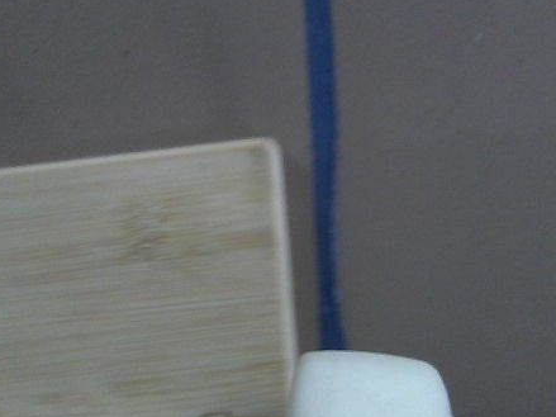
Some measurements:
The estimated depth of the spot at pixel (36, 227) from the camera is 19.8 cm.
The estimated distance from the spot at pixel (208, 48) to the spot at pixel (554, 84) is 12.3 cm.
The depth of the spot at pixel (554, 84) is 20.5 cm.
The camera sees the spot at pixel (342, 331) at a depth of 20.8 cm.
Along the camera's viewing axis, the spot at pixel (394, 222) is 20.7 cm out.
